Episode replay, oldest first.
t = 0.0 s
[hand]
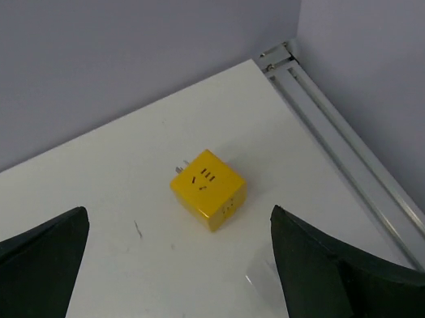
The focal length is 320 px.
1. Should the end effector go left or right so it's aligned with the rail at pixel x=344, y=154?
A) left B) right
B
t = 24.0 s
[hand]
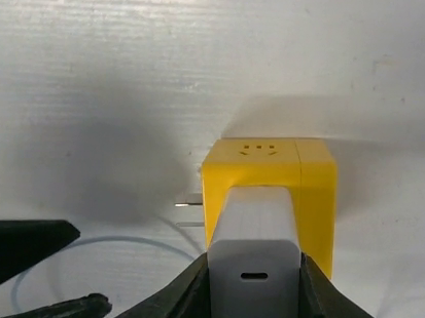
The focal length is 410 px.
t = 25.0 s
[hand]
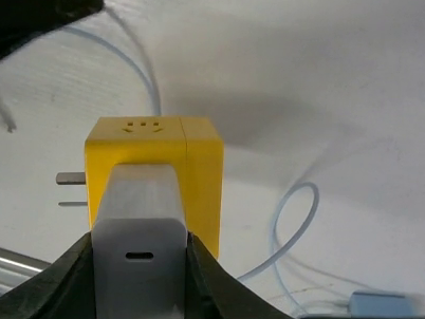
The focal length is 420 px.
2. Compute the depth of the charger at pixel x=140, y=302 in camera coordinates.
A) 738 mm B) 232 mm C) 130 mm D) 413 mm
C
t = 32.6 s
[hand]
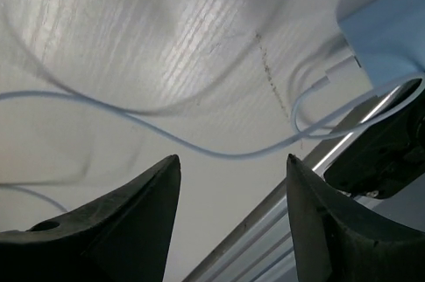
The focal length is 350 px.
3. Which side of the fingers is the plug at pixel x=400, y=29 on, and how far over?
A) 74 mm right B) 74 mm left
A
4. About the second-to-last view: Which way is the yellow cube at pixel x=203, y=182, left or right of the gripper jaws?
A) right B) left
A
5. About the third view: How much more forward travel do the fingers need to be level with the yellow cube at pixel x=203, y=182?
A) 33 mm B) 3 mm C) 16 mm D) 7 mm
A
